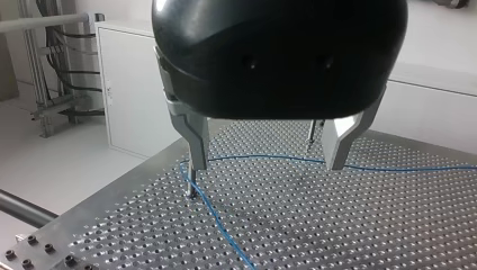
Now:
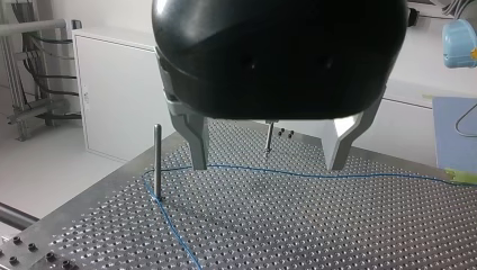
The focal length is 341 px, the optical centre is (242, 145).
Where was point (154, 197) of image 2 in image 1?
[188, 192]
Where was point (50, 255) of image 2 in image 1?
[69, 259]
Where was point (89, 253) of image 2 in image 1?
[115, 257]
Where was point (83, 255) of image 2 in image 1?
[108, 259]
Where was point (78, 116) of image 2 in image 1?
[101, 112]
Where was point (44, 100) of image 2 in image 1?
[67, 96]
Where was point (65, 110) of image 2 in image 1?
[88, 107]
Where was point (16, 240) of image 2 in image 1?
[31, 239]
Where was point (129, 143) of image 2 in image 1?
[153, 139]
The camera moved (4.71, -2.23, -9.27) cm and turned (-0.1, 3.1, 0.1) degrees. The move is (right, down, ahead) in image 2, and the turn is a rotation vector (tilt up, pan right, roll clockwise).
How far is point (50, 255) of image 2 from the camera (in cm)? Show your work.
In image 1: (69, 259)
Lens distortion: small
Without the rotation = (69, 259) rotated by (0.1, -3.1, -0.1) degrees = (45, 262)
Disparity in y = 262 - 255 = 7 px, too small to triangulate
Depth ≈ 50.1 cm
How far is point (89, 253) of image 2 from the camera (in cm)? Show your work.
In image 1: (115, 257)
Lens distortion: small
Without the rotation = (115, 257) rotated by (0.1, -3.1, -0.1) degrees = (94, 259)
Disparity in y = 259 - 253 = 6 px, too small to triangulate
Depth ≈ 51.9 cm
